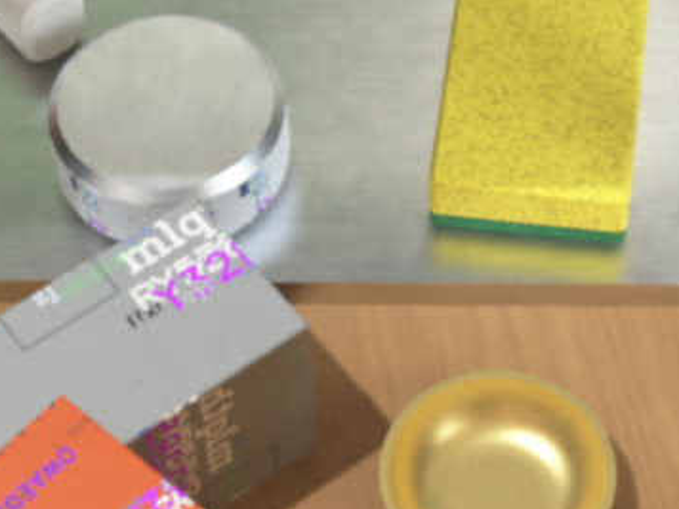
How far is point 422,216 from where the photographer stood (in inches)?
36.56

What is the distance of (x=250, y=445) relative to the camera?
2.824 ft

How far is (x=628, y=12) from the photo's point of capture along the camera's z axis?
3.095 ft

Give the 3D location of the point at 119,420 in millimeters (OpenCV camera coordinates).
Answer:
(-69, 52, 811)

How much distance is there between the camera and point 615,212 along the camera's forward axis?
90.3 centimetres

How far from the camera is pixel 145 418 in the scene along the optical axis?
81.1 centimetres

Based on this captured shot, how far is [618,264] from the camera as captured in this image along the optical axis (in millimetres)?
915

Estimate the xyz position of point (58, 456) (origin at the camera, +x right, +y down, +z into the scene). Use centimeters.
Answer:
(-6.9, 5.0, 63.8)

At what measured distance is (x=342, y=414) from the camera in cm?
90.1

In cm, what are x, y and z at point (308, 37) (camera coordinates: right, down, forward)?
(-1.2, -8.3, 97.6)

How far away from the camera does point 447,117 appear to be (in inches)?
36.18

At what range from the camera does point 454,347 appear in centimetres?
91.5

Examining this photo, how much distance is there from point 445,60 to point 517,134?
67mm
